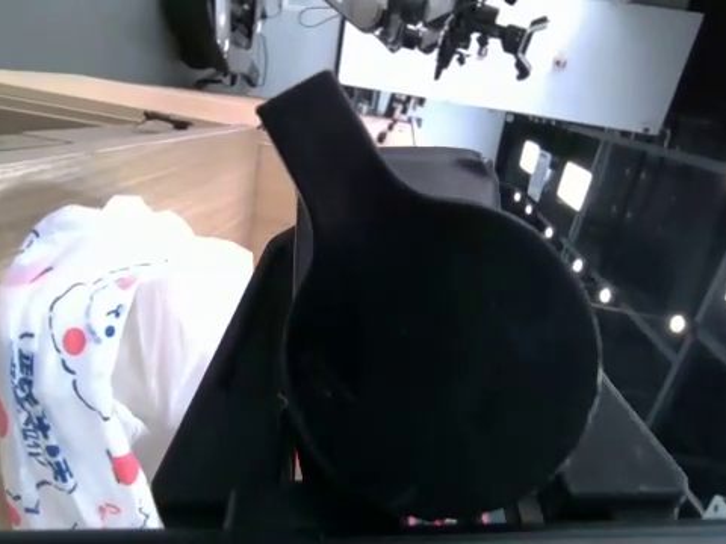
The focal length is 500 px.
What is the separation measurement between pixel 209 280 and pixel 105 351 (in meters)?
0.132

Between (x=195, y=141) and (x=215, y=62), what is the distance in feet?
5.556

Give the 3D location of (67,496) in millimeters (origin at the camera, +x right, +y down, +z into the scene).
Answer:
(-179, 136, 289)

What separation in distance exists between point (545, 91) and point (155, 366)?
419.6 cm

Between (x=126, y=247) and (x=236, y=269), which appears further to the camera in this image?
(x=236, y=269)

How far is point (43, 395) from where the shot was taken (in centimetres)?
25.9

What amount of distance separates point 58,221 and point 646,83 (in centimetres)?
458.4

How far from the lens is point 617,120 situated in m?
4.026

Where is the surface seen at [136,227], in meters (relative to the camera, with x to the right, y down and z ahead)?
(-0.145, -0.029, 0.311)

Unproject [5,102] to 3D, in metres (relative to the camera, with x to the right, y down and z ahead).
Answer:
(-0.570, -0.272, 0.755)

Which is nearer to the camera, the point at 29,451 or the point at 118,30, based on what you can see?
the point at 29,451

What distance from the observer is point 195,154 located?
1.680ft

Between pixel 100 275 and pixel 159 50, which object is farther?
pixel 159 50

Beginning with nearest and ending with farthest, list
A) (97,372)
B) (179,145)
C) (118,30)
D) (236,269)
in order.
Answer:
(97,372) → (236,269) → (179,145) → (118,30)

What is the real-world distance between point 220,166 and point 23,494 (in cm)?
39.7

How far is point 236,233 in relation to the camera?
71.1 cm

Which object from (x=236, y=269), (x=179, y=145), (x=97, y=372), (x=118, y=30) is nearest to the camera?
(x=97, y=372)

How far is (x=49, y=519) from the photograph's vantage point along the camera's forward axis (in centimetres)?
29.9

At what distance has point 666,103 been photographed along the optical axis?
3.992m

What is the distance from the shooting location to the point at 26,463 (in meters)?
0.282

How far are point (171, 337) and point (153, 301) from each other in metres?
0.036

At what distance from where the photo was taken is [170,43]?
184.2 cm

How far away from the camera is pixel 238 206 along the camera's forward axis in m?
0.695
